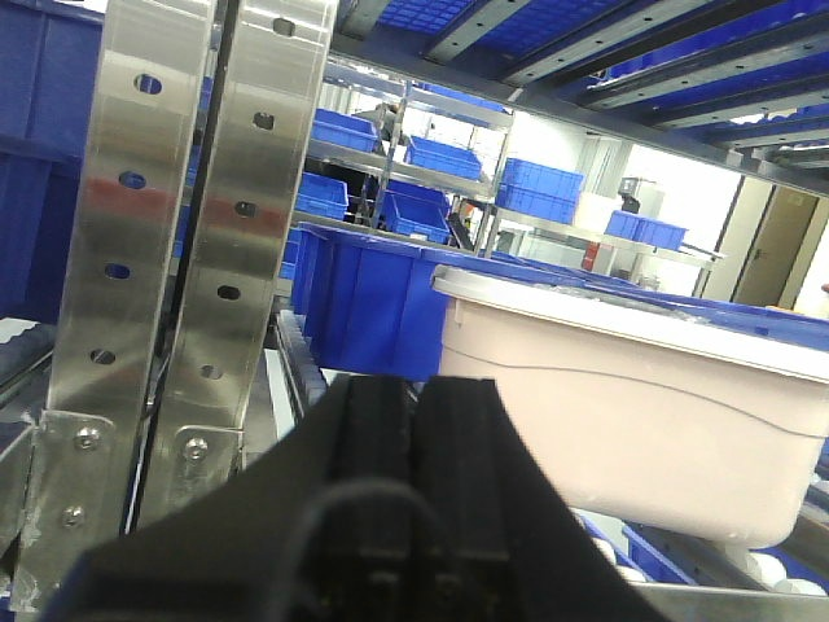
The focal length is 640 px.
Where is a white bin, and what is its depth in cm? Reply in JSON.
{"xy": [636, 415], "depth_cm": 45.2}
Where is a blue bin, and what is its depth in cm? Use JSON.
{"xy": [376, 303], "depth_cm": 79.3}
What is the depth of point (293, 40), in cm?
34.1
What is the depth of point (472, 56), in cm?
101.2
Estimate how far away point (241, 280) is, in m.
0.370
